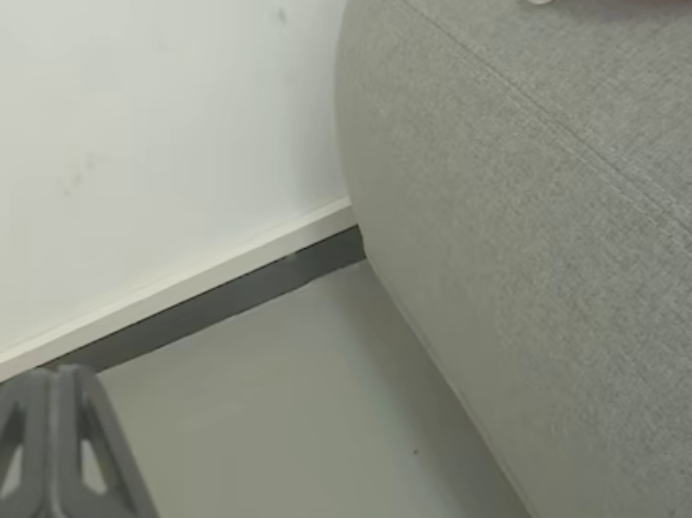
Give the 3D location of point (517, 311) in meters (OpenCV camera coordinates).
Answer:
(0.071, 0.024, 0.383)

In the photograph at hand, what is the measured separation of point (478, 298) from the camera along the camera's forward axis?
0.41 m

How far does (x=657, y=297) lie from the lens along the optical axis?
31.3cm

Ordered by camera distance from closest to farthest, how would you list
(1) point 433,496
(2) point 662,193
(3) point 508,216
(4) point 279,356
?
(2) point 662,193
(3) point 508,216
(1) point 433,496
(4) point 279,356

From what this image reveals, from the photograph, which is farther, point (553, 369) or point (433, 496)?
point (433, 496)

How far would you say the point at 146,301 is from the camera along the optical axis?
2.446 feet

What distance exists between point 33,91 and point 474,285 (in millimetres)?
388

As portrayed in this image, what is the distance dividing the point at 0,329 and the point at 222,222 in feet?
0.77

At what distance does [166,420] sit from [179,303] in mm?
113

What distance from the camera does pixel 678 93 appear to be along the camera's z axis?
33.7 cm

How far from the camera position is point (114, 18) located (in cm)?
61.1

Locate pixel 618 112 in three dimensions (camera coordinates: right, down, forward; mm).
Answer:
(96, -53, 349)

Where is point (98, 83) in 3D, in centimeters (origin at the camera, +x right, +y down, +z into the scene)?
(-19.3, -14.4, 63.1)

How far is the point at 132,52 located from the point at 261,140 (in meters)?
0.14

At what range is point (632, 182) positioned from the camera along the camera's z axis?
1.089 feet

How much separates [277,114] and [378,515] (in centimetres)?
33.8

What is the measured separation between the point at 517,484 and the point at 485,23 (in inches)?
9.39

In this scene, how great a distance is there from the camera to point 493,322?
40.7cm

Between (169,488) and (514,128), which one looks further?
(169,488)

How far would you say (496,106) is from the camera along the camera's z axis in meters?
0.40

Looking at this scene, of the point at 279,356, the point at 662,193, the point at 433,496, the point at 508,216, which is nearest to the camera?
the point at 662,193

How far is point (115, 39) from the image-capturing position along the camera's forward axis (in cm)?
62.0
